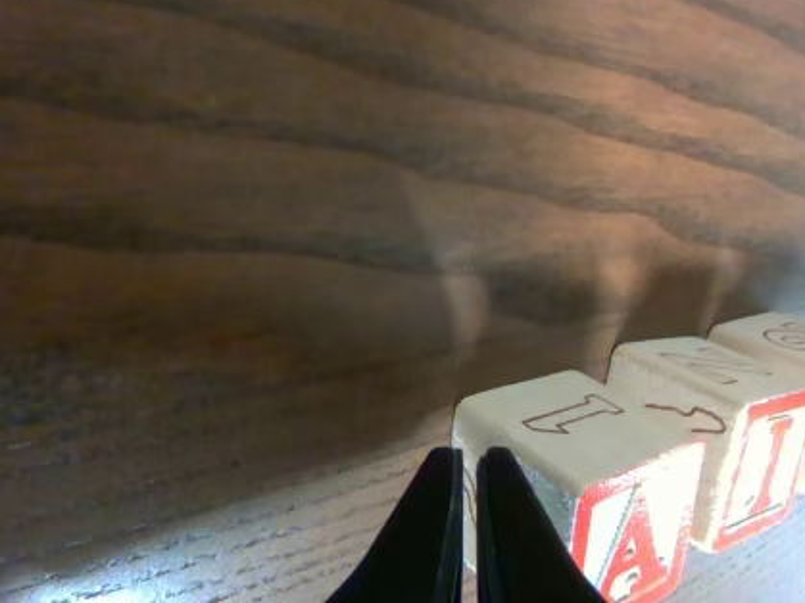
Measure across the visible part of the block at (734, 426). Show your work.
Physical size ≈ 4.0 cm
Endpoints: (686, 338), (784, 516)
Size in pixels = √((784 - 686)² + (516 - 338)²) = 203 px
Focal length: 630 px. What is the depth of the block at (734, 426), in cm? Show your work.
Distance = focal length × physical size / size in pixels = 630 × 4.0 / 203 = 12.4 cm
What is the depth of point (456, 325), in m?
0.104
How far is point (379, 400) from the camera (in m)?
0.099
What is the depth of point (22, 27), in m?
0.062
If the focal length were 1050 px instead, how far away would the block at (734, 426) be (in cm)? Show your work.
Distance = focal length × physical size / size in pixels = 1050 × 4.0 / 203 = 20.7 cm
